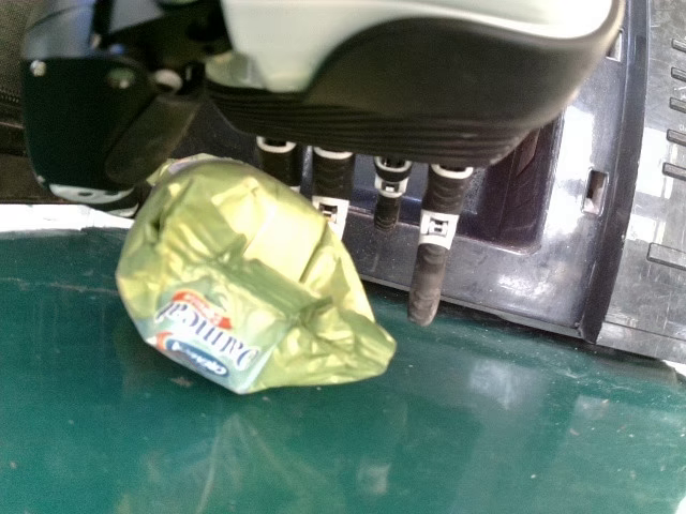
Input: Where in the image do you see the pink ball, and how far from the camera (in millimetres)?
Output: no pink ball in this image
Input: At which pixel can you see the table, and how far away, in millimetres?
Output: <472, 449>, 89 mm
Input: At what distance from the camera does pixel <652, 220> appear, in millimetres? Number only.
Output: 167
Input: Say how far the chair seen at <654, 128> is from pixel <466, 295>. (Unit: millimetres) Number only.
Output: not in frame
